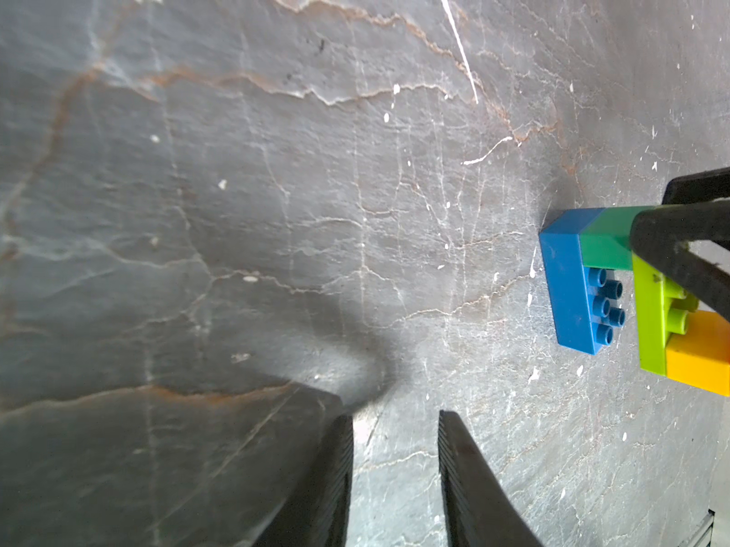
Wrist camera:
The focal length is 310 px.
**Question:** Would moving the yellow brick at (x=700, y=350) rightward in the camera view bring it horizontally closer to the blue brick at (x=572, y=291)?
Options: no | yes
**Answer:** no

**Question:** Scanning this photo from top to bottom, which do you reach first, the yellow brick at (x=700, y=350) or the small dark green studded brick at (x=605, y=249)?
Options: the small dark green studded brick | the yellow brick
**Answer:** the small dark green studded brick

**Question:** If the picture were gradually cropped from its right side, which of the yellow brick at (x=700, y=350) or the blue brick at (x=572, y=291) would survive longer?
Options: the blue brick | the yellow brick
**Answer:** the blue brick

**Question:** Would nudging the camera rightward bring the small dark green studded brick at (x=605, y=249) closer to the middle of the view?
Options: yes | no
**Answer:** yes

